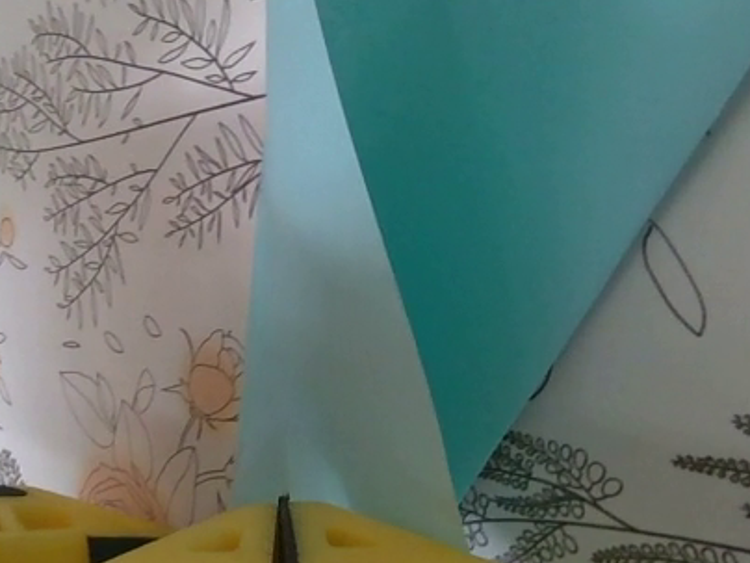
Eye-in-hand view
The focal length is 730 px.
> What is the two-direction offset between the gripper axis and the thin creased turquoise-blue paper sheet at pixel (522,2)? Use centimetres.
The gripper should go 2.9 centimetres right and 6.3 centimetres up.
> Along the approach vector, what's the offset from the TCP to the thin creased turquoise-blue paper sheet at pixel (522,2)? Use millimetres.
It's 22 millimetres.
